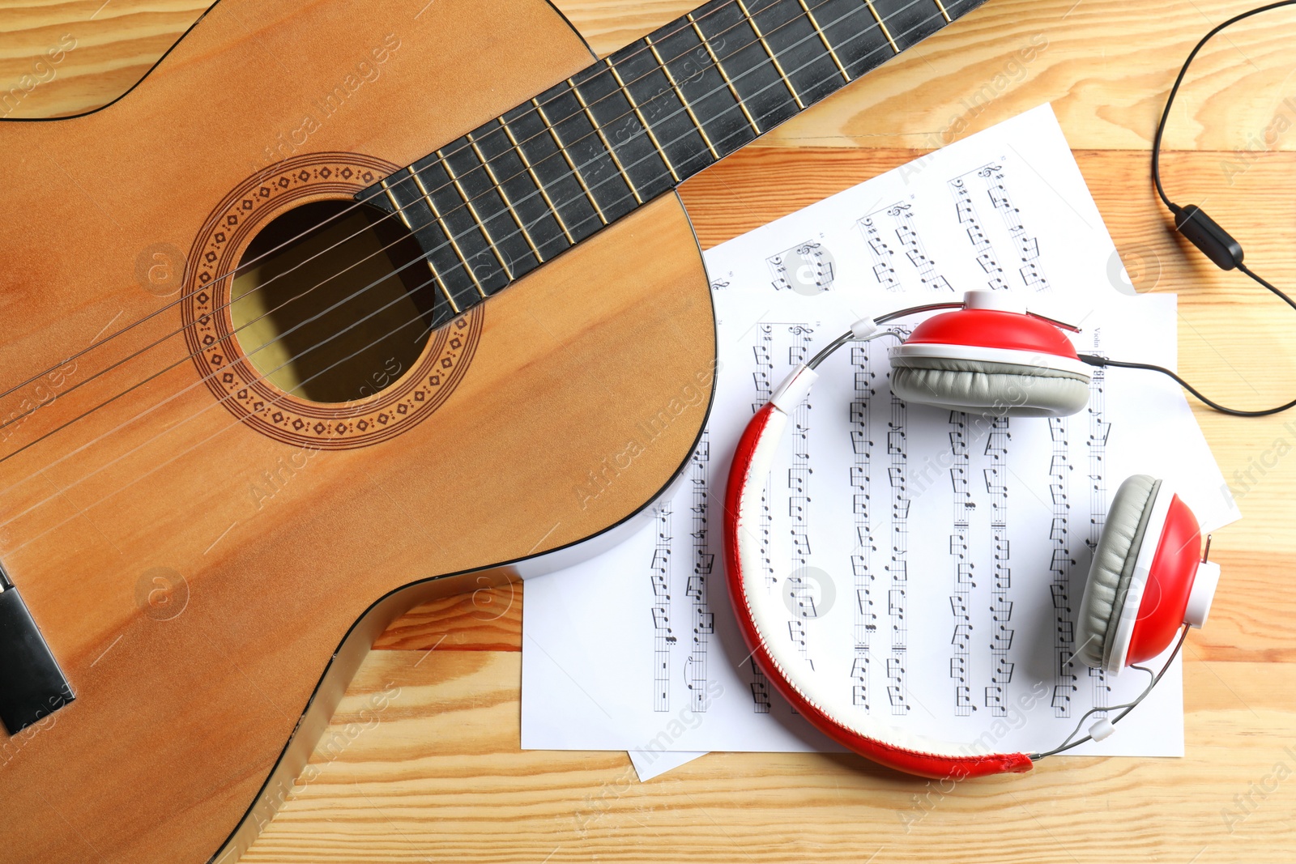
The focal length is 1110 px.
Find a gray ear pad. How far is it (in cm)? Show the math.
Location: (989, 388)
Opposite edges: (893, 377), (1088, 395)
Size in the image = √((1088 - 893)² + (395 - 377)²) = 196 px
Physical size ≈ 8.2 cm
Distance = focal length × physical size / size in the image = 1110 × 8.2 / 196 = 46.4 cm
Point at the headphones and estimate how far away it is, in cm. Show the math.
Location: (980, 384)
Opposite edges: (739, 442), (1209, 597)
Size in the image = √((1209 - 739)² + (597 - 442)²) = 495 px
Physical size ≈ 20.9 cm
Distance = focal length × physical size / size in the image = 1110 × 20.9 / 495 = 46.9 cm
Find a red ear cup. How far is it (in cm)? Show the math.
Location: (991, 362)
Opposite edges: (891, 351), (1088, 372)
Size in the image = √((1088 - 891)² + (372 - 351)²) = 198 px
Physical size ≈ 8.3 cm
Distance = focal length × physical size / size in the image = 1110 × 8.3 / 198 = 46.5 cm
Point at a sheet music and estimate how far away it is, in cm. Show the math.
Location: (885, 490)
Opposite edges: (641, 770), (1108, 241)
Size in the image = √((1108 - 641)² + (770 - 241)²) = 706 px
Physical size ≈ 33.0 cm
Distance = focal length × physical size / size in the image = 1110 × 33.0 / 706 = 51.9 cm
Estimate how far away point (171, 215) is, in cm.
43.6
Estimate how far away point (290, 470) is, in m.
0.426
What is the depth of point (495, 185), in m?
0.446
